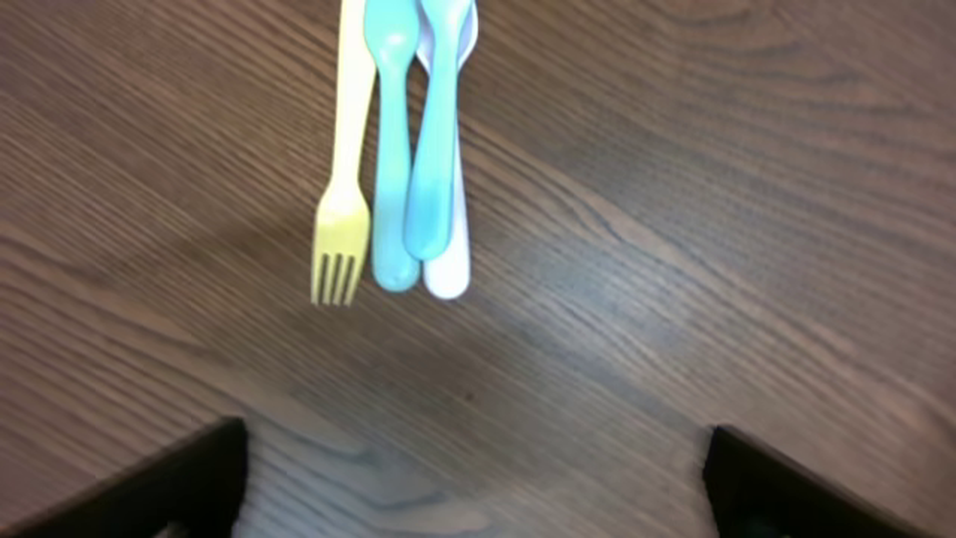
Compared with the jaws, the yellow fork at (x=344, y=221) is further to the left in the image.
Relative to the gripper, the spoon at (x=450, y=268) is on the left.
